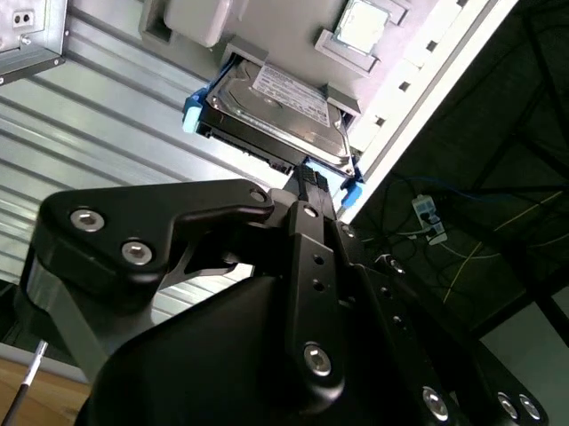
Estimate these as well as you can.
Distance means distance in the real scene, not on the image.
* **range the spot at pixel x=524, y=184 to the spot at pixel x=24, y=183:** 145.0 centimetres
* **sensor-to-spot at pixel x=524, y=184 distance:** 125.7 centimetres
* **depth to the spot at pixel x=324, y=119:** 26.0 centimetres
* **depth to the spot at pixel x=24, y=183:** 42.3 centimetres
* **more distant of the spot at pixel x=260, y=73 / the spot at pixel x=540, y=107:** the spot at pixel x=540, y=107
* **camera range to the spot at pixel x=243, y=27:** 30.8 centimetres
